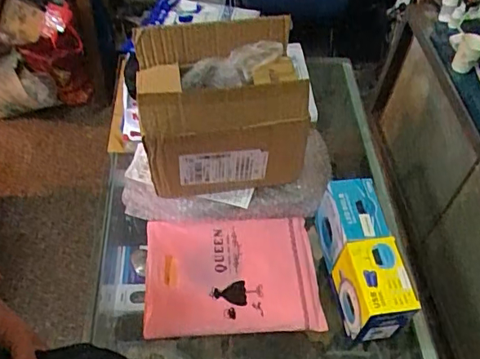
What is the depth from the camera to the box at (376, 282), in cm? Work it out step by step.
Edge pixels: (362, 239), (388, 337)
Real size across the line of sight ≈ 14.0 cm
Apparent size = √((388 − 362)² + (337 − 239)²) = 101 px
Focal length ≈ 500 px
Depth = focal length × real size ÷ apparent size = 500 × 14.0 ÷ 101 = 69.3 cm
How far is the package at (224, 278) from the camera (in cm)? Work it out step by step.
Edge pixels: (144, 285), (317, 280)
Real size across the line of sight ≈ 26.1 cm
Apparent size = √((317 − 144)² + (285 − 280)²) = 173 px
Depth = focal length × real size ÷ apparent size = 500 × 26.1 ÷ 173 = 75.4 cm
